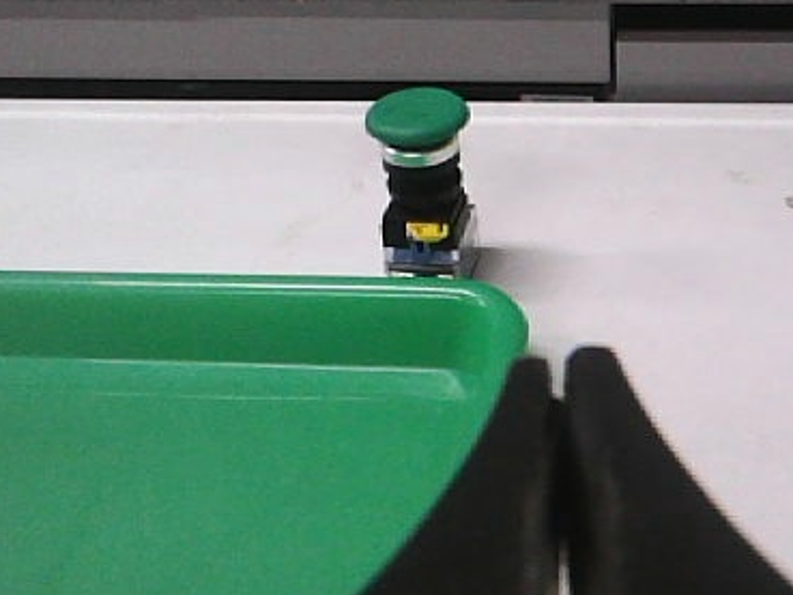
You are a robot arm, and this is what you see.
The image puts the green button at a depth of 38.4 centimeters.
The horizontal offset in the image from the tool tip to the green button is 5.4 centimeters left.
